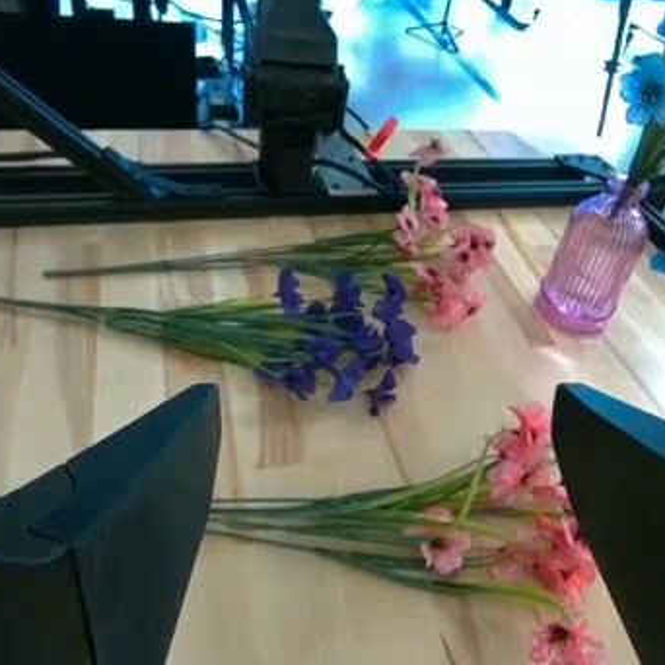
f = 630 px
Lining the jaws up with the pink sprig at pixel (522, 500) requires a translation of nine centimetres right and seventeen centimetres down.
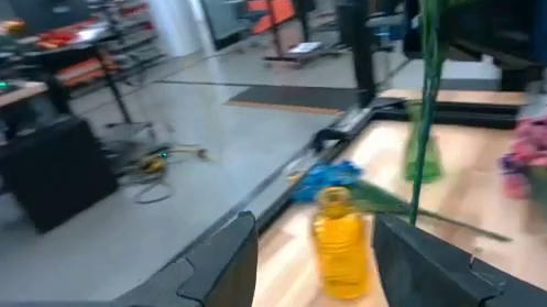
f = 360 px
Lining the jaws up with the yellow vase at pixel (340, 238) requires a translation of five centimetres right and fifteen centimetres down.
